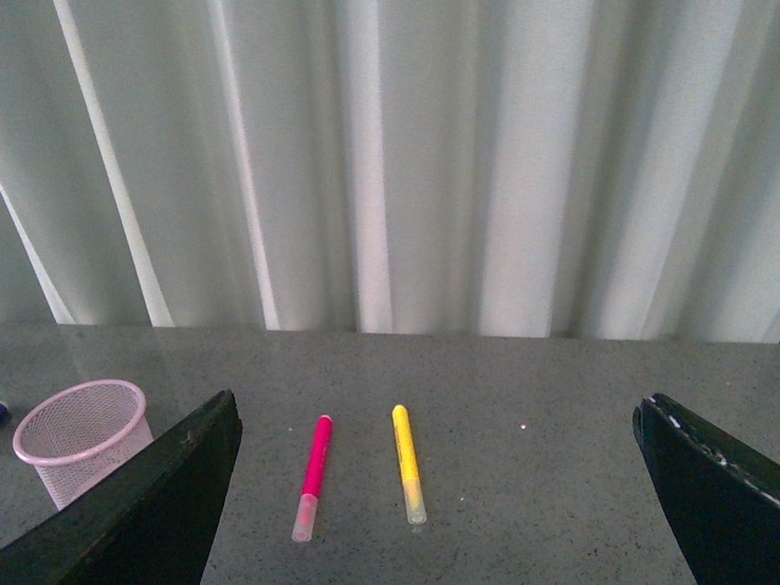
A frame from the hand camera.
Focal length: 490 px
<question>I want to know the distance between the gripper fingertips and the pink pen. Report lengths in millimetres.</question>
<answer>370 millimetres.</answer>
